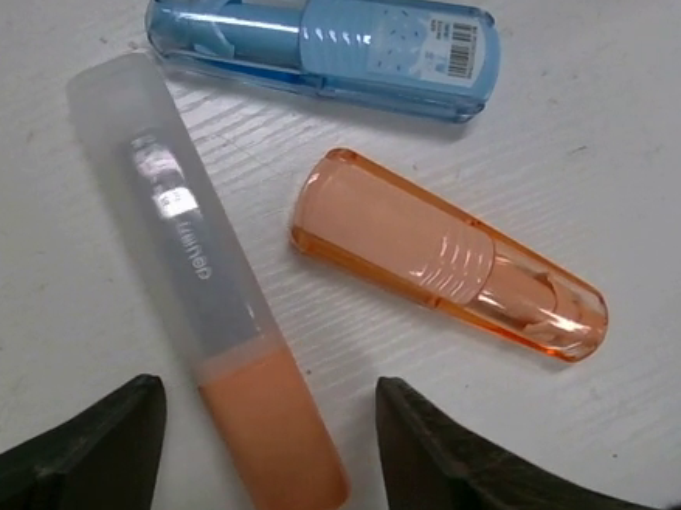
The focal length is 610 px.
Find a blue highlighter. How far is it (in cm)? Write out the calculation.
Pixel: (326, 47)
Opposite edges: (146, 12), (498, 71)
Size in pixels = √((498 − 146)² + (71 − 12)²) = 357 px
Actual size ≈ 8.5 cm
Depth = focal length × actual size / size in pixels = 610 × 8.5 / 357 = 14.5 cm
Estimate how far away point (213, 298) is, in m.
0.150
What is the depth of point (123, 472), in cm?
11.6
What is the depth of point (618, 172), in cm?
16.2
